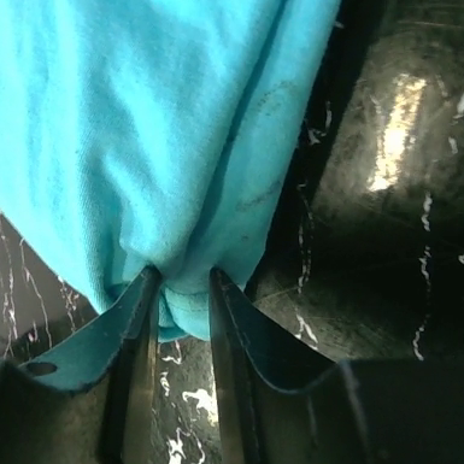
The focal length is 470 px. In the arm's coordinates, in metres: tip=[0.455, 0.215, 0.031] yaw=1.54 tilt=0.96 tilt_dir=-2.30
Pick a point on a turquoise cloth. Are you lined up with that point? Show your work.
Turquoise cloth: pixel (115, 76)
Spot straight below the gripper: (182, 278)
Error right in the picture ~ -0.016 m
Error up in the picture ~ 0.061 m
Picture right, in the arm's axes = (cos(yaw), sin(yaw)) = (cos(1.54), sin(1.54)) = (0.031, 1.000)
Picture up, in the arm's axes = (-sin(yaw), cos(yaw)) = (-1.000, 0.031)
Move = error right * picture right + error up * picture up = -0.016 * (0.031, 1.000) + 0.061 * (-1.000, 0.031) = (-0.061, -0.014) m
Goal = tip + move = (0.455, 0.215) + (-0.061, -0.014) = (0.394, 0.201) m
Distance to move = sqrt((-0.061)**2 + (-0.014)**2) = 0.063 m
Lined up (within 0.02 m)? 0.063 >= 0.02, so no
